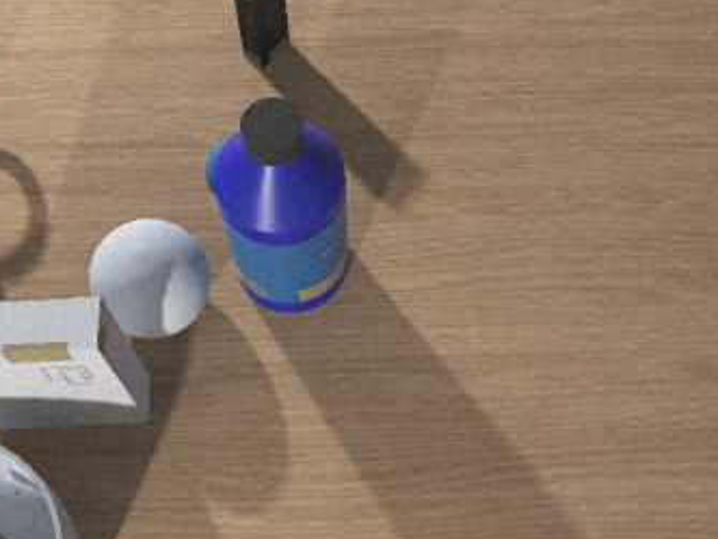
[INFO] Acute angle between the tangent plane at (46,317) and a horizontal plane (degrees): 0
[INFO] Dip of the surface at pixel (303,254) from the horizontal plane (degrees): 90
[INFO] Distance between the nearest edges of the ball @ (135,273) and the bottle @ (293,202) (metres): 0.014
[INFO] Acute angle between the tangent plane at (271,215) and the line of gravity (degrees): 36
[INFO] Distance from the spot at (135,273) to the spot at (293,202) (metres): 0.100
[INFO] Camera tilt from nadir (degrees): 26
